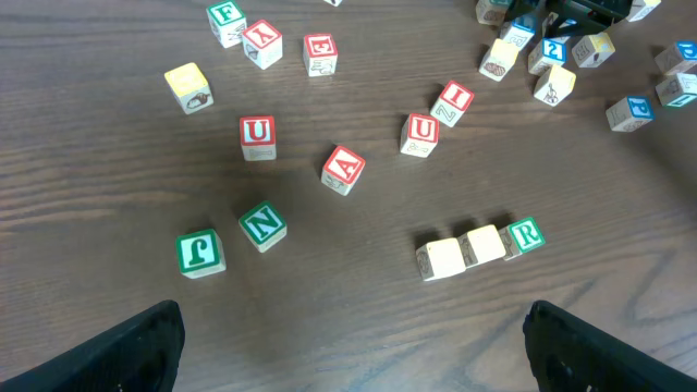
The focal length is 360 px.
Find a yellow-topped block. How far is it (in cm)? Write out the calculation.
Location: (185, 77)
Opposite edges: (171, 86), (200, 72)
Size in pixels = √((200 − 171)² + (86 − 72)²) = 32 px
Actual size ≈ 2.9 cm
Distance from the camera = focal length × actual size ÷ size in pixels = 360 × 2.9 ÷ 32 = 32.6 cm
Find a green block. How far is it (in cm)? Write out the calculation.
Location: (265, 228)
Opposite edges: (248, 238), (279, 214)
Size in pixels = √((279 − 248)² + (238 − 214)²) = 39 px
Actual size ≈ 3.1 cm
Distance from the camera = focal length × actual size ÷ size in pixels = 360 × 3.1 ÷ 39 = 28.6 cm
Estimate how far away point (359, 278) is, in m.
0.314
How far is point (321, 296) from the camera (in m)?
0.303
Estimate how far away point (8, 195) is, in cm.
29.1
